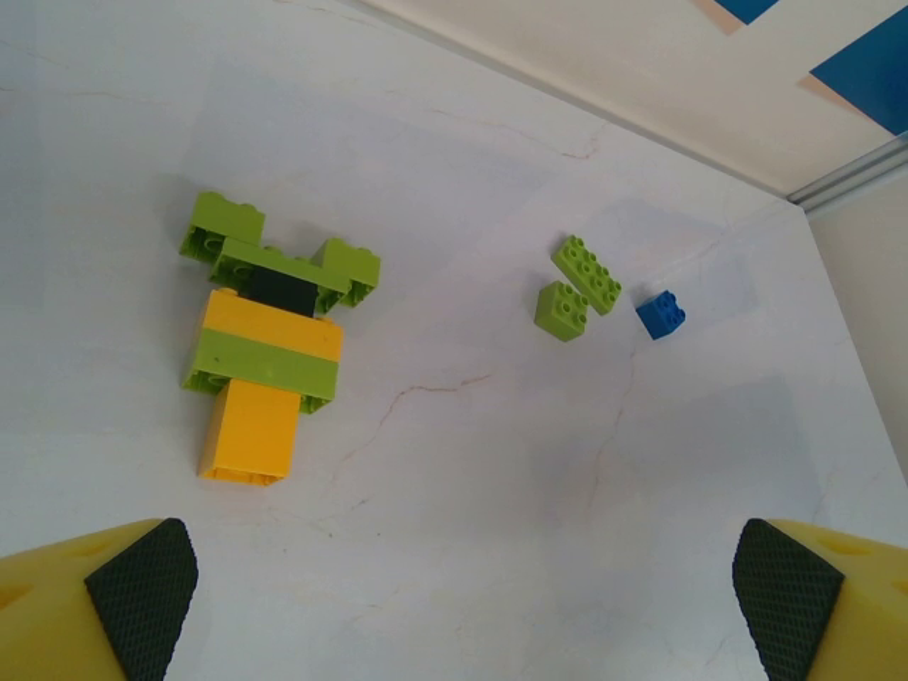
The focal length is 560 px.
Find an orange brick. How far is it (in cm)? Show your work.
Location: (251, 432)
Edge pixels: (209, 426), (294, 443)
Size in the image = sqrt((294 - 209)^2 + (443 - 426)^2) = 87 px
True size: about 3.7 cm
Depth = focal length * true size / size in the image = 560 * 3.7 / 87 = 23.8 cm
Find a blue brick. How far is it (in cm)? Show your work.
Location: (660, 312)
Edge pixels: (652, 298), (671, 331)
Size in the image = sqrt((671 - 652)^2 + (331 - 298)^2) = 38 px
True size: about 3.2 cm
Depth = focal length * true size / size in the image = 560 * 3.2 / 38 = 47.2 cm
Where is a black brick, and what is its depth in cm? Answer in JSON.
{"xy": [280, 295], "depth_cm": 26.3}
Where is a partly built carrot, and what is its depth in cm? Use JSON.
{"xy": [267, 363], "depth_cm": 24.5}
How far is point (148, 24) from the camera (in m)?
0.31
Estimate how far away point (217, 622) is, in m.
0.23
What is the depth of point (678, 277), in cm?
53.5
